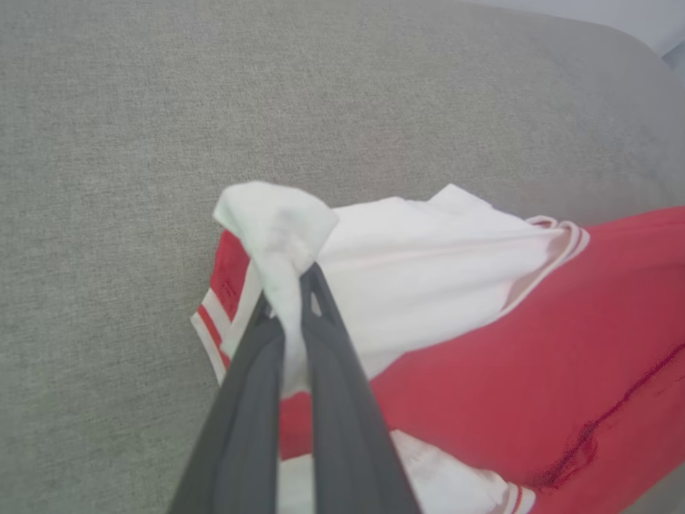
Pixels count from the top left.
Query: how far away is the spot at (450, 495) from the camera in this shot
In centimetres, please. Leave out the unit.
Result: 17
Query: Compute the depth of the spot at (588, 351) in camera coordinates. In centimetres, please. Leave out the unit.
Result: 25
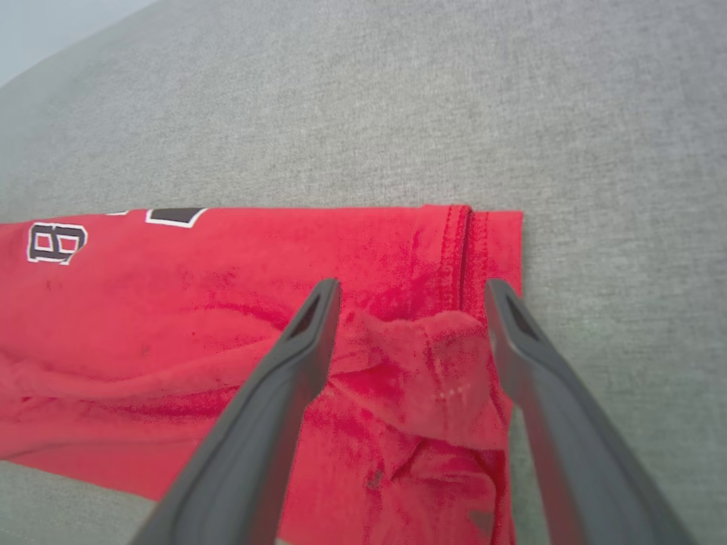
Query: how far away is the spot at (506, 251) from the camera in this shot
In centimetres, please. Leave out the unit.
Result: 13
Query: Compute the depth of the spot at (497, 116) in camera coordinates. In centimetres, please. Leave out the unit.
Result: 15
